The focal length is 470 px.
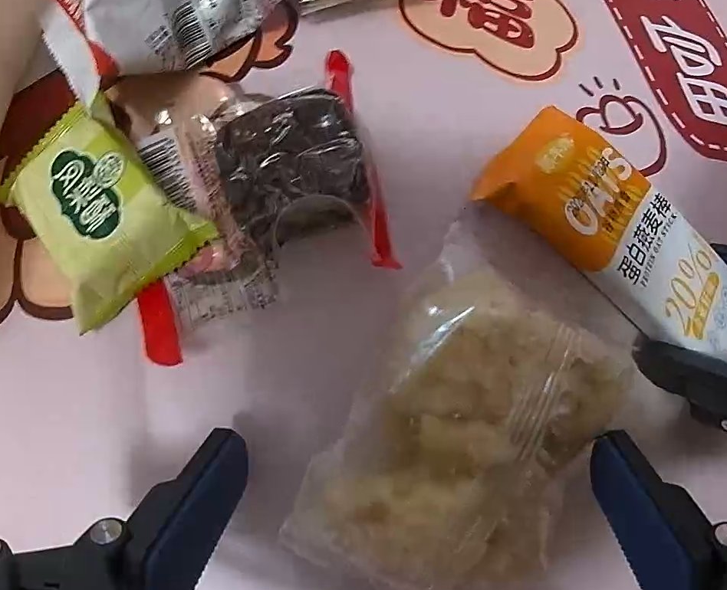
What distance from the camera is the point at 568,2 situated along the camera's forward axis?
0.173 meters

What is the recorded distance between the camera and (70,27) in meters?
0.115

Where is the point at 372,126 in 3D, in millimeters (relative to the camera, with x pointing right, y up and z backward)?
(2, 55, -146)

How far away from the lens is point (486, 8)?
0.166 m

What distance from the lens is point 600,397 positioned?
0.101m

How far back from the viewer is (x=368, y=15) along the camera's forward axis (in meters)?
0.159

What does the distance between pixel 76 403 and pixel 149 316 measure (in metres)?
0.037

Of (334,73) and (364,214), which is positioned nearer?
(364,214)

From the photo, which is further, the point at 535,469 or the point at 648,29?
the point at 648,29

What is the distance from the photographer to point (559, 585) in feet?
0.376

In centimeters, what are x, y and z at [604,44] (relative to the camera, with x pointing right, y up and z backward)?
(10.3, 11.3, -16.8)

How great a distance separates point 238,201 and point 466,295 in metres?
0.064

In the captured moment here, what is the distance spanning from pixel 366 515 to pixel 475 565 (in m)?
0.028

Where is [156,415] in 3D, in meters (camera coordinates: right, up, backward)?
(-0.059, -0.033, -0.120)

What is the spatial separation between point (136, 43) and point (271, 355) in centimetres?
9.9

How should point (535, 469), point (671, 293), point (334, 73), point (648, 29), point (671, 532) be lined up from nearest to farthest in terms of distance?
point (671, 532), point (535, 469), point (671, 293), point (334, 73), point (648, 29)

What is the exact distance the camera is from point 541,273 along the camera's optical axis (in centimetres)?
13.7

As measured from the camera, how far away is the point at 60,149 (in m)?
0.119

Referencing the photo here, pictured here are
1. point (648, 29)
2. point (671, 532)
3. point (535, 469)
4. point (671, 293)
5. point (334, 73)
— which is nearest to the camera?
point (671, 532)

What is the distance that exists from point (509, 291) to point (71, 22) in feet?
0.522

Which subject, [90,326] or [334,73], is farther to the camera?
[334,73]

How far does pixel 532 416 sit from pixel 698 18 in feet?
0.851

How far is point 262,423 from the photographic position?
0.122 m
